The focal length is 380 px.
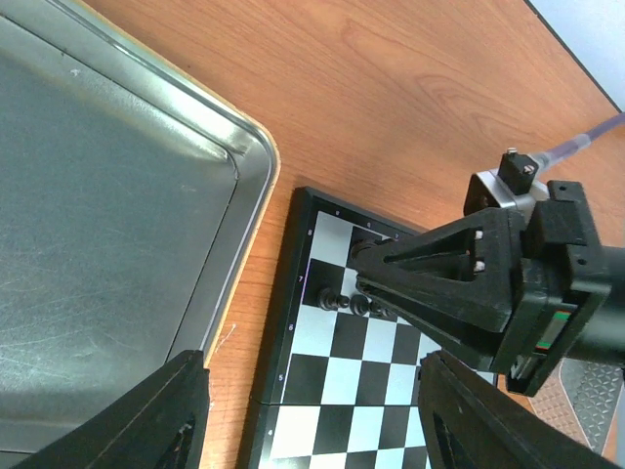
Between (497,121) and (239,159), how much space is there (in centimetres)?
34.1

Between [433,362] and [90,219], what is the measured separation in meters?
0.18

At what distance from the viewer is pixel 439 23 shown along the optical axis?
0.38 metres

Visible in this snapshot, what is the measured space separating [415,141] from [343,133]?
8.8 centimetres

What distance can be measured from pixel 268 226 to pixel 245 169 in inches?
1.75

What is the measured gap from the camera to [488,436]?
62 millimetres

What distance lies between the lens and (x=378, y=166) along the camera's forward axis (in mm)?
321

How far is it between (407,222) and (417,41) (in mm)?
172

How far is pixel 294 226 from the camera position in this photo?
258 mm

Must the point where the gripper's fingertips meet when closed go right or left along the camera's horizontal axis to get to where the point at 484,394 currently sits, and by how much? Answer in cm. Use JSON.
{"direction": "right", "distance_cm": 3.0}

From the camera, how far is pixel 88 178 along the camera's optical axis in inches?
7.66

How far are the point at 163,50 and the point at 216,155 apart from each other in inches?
2.62

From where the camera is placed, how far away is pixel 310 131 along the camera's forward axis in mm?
281

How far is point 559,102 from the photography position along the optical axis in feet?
1.76

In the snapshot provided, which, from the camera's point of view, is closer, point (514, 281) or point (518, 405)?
point (518, 405)

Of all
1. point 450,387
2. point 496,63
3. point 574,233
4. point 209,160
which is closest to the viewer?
point 450,387

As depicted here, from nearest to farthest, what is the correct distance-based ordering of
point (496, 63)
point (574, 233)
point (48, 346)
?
point (574, 233) → point (48, 346) → point (496, 63)

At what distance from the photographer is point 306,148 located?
27.9 cm

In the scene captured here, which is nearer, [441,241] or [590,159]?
[441,241]

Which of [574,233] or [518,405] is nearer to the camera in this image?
[518,405]

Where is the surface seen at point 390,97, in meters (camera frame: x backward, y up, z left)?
(-0.333, 0.121, -0.071)

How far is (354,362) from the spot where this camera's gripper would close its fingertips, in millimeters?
194

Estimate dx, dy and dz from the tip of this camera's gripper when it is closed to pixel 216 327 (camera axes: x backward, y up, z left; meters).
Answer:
(-0.082, -0.008, 0.045)

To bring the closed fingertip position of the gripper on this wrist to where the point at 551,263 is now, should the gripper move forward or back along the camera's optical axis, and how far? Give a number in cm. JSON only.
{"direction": "forward", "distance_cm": 6.1}

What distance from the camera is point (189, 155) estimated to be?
225 mm

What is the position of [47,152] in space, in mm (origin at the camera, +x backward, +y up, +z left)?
(-185, 40, 128)

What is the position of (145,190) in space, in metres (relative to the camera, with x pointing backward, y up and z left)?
(-0.210, 0.025, 0.090)
